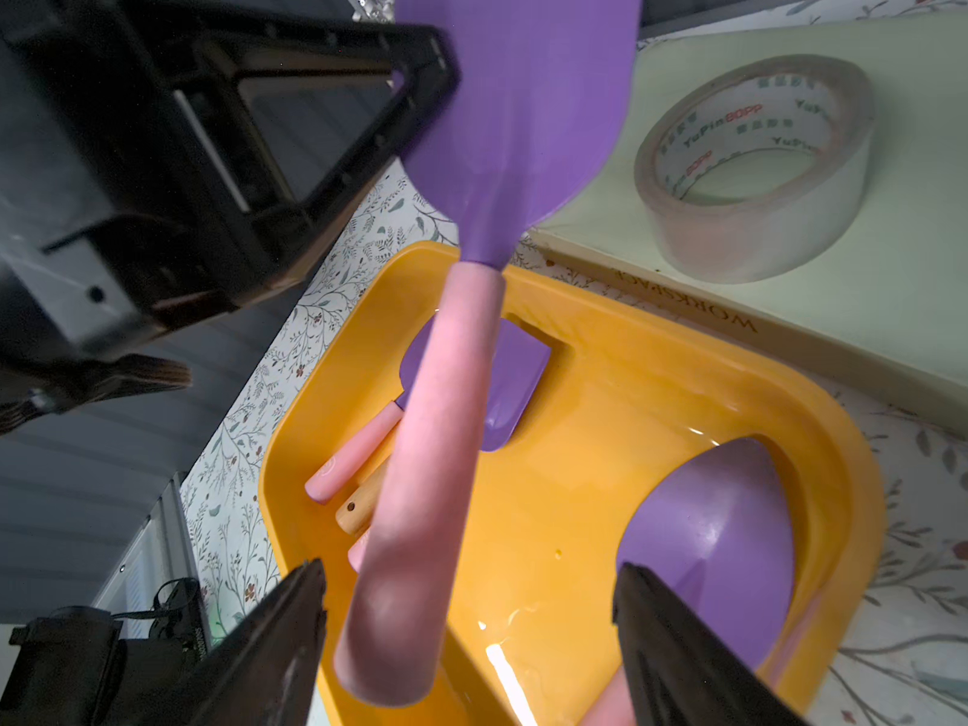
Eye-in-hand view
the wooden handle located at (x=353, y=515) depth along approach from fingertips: 17 centimetres
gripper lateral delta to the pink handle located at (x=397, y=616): Left 2 centimetres
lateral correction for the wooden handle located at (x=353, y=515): Left
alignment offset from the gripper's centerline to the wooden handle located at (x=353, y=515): Left 10 centimetres, down 16 centimetres
